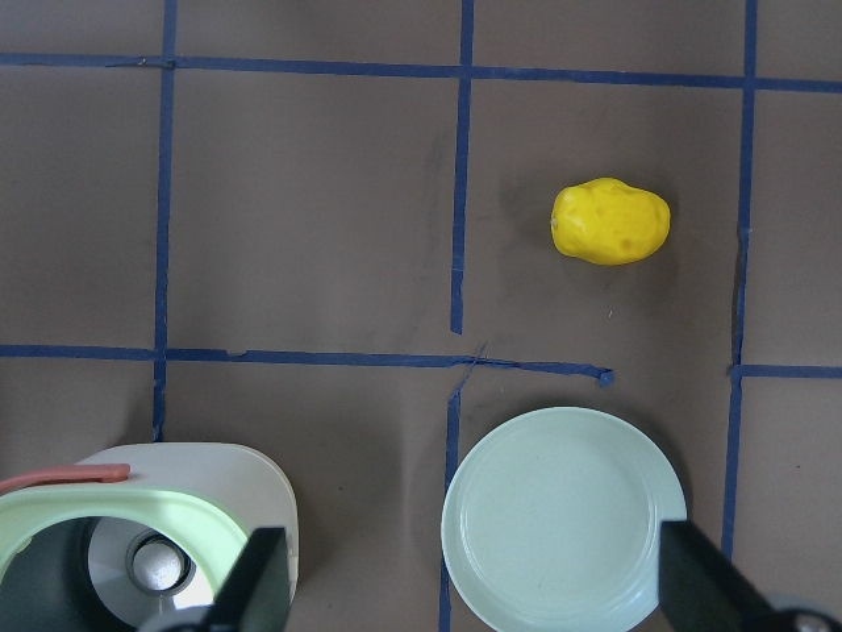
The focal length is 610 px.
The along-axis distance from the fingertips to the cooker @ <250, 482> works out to 0.258 m.
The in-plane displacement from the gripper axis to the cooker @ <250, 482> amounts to 0.134 m left and 0.082 m down.
